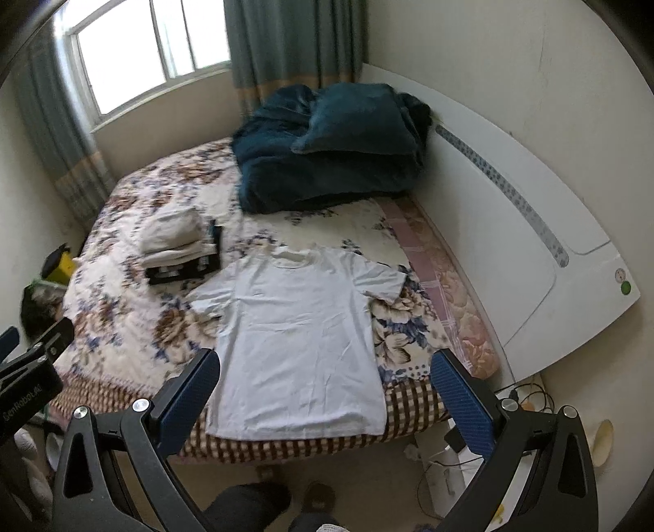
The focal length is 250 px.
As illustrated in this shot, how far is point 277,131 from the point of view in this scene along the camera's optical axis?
2.944 feet

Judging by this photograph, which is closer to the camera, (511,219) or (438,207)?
(511,219)

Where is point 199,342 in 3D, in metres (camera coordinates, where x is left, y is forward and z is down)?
(0.359, 0.648, 0.190)

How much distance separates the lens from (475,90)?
0.530 metres

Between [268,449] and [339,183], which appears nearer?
[268,449]

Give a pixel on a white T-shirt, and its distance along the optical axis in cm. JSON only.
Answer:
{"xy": [299, 335], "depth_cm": 65.2}

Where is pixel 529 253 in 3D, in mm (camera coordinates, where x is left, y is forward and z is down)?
(-549, 502, -62)

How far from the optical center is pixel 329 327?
0.671 metres

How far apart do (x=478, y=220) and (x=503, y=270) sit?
180 millimetres

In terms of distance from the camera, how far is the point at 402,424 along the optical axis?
0.572 meters

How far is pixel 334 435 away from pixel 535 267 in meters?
0.673

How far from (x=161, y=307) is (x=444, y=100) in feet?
4.030

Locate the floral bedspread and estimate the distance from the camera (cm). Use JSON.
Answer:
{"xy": [122, 311], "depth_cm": 70.4}

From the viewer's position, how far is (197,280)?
30.36 inches

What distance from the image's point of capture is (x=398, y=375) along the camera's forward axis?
626 mm

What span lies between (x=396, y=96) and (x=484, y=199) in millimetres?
552

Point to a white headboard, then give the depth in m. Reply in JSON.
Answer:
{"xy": [531, 245], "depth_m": 0.493}

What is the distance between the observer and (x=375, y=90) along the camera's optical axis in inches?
31.20

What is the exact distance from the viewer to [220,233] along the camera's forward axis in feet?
2.843
